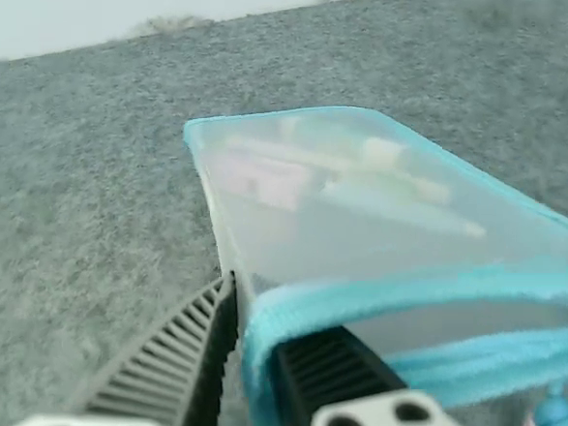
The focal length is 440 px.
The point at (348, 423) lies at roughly seven centimetres from the camera.
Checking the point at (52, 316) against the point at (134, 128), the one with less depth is the point at (52, 316).
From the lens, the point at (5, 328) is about twenty centimetres away.
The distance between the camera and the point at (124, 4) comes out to thirty-five centimetres.
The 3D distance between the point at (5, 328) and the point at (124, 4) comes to twenty-seven centimetres.
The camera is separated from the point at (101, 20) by thirty-six centimetres.
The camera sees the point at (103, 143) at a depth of twenty-eight centimetres.
